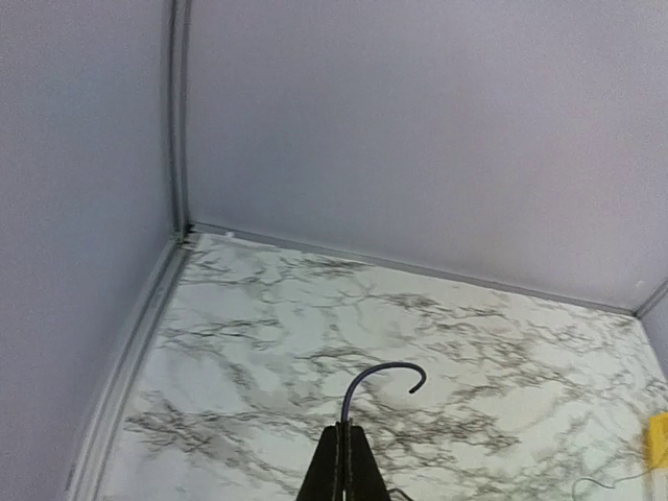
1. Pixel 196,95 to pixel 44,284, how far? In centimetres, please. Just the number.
34.5
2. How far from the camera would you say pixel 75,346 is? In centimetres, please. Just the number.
32.9
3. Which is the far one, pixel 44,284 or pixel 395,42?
pixel 395,42
